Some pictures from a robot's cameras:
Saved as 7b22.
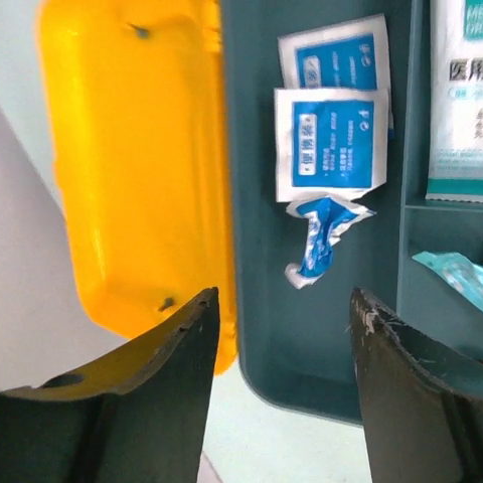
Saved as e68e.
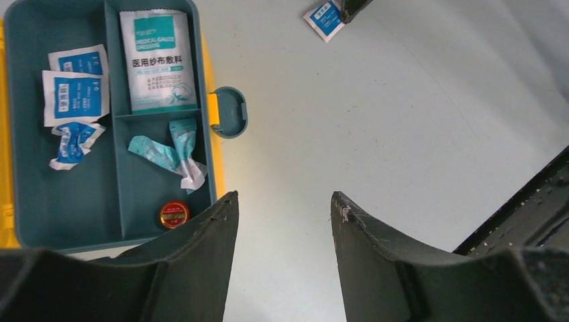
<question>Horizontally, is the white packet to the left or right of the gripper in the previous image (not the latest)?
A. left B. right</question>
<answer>B</answer>
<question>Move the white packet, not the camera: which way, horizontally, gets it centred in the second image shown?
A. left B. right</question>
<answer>B</answer>
